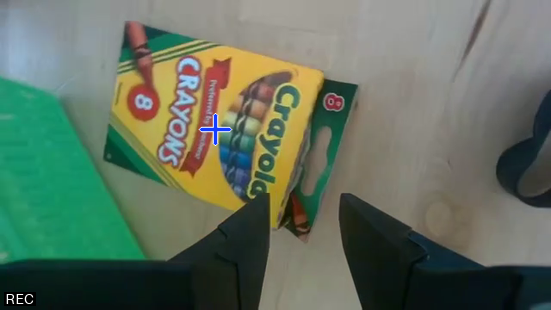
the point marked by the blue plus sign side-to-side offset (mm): left 38
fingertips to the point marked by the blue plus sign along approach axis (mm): 26
